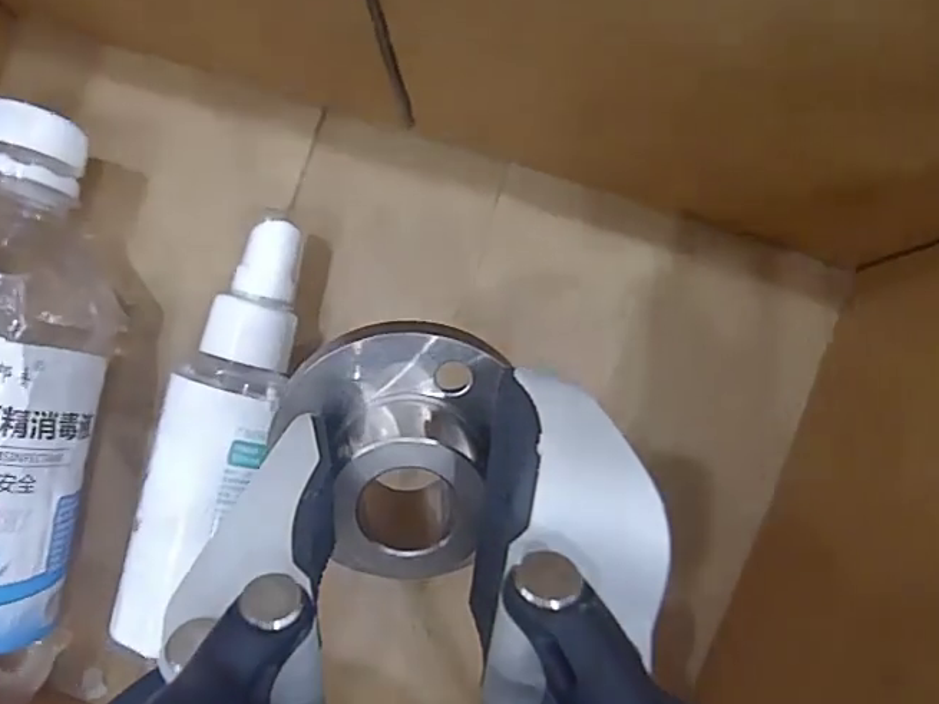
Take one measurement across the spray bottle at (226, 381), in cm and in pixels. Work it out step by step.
True size ≈ 13.2 cm
Endpoints: (149, 657), (273, 217)
Size in pixels = √((273 - 149)² + (657 - 217)²) = 457 px
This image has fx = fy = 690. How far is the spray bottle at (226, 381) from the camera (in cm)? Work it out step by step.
Depth = focal length × true size / size in pixels = 690 × 13.2 / 457 = 19.9 cm
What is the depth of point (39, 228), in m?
0.194
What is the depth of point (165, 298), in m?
0.226
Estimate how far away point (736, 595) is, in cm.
21.0
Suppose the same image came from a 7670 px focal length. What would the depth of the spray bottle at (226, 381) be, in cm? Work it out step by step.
Depth = focal length × true size / size in pixels = 7670 × 13.2 / 457 = 221.5 cm
